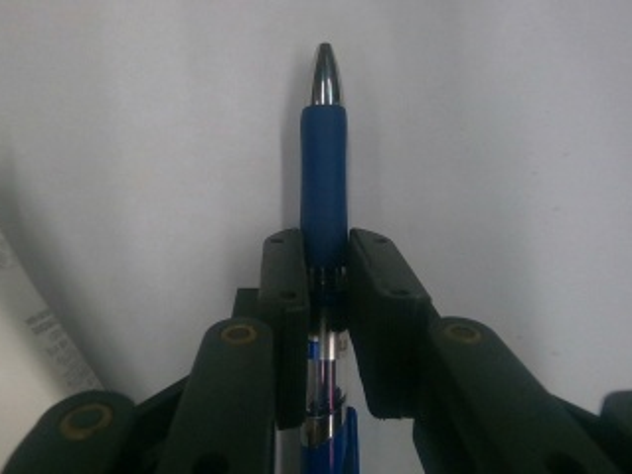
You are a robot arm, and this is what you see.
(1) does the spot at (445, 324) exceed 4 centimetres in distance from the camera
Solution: yes
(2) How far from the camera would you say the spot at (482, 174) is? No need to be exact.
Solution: about 12 centimetres
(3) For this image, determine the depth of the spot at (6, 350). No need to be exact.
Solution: about 8 centimetres
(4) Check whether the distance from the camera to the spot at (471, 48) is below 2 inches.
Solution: no
